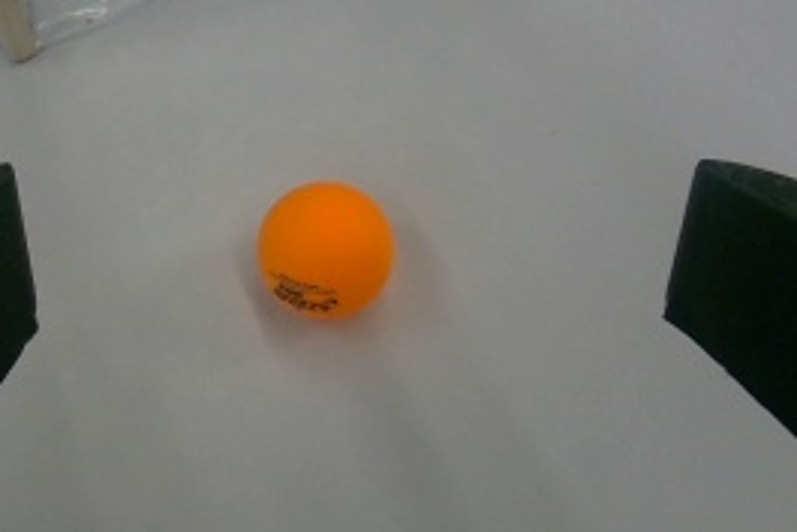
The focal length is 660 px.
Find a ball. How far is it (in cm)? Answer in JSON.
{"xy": [323, 250], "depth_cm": 17.6}
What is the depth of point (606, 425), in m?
0.184
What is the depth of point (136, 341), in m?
0.202
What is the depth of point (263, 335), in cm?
20.1
